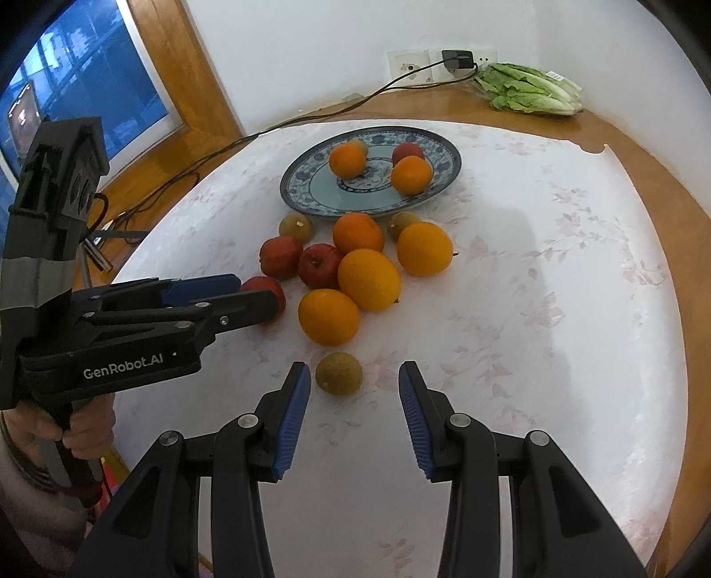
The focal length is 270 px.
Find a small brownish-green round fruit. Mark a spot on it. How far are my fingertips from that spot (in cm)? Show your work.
Where the fingertips would meet: at (355, 375), depth ≈ 12.9 cm
Small brownish-green round fruit: at (339, 372), depth ≈ 13.4 cm
Forward = object depth - fingertip depth = 13.4 - 12.9 = 0.5 cm
Right of the fingertips ≈ -0.8 cm
Down from the fingertips ≈ 0.0 cm
Total distance = √(forward² + right² + down²) = √(0.5² + (-0.8)² + 0.0²) = 0.9 cm
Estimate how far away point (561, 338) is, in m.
0.129
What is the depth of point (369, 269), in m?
0.153
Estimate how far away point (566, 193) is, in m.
0.187
